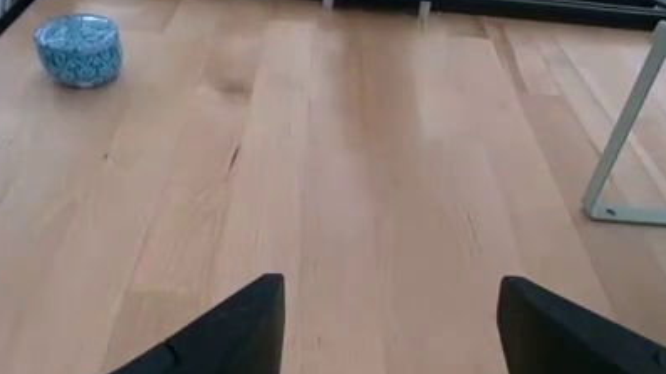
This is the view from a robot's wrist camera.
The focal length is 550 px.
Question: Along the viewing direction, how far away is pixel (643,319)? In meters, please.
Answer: Roughly 0.314 meters

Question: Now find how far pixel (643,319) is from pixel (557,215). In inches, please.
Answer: Roughly 3.5 inches

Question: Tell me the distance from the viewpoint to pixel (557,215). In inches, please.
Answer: Roughly 14.9 inches

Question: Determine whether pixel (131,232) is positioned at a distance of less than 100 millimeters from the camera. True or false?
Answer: False

